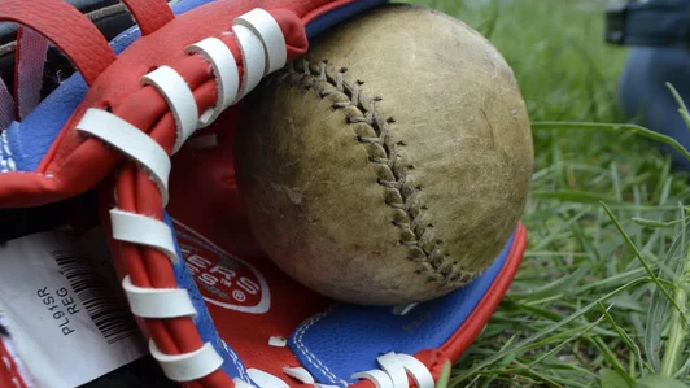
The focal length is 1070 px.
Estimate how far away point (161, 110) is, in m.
0.228
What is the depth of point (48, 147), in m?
0.228
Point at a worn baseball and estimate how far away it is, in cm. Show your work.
Pixel: (387, 158)
Opposite edges: (280, 267), (496, 49)
Apparent size = √((496 − 280)² + (267 − 49)²) = 307 px
True size ≈ 7.4 cm
Depth = focal length × true size ÷ apparent size = 1070 × 7.4 ÷ 307 = 25.8 cm
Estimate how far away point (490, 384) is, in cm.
29.3
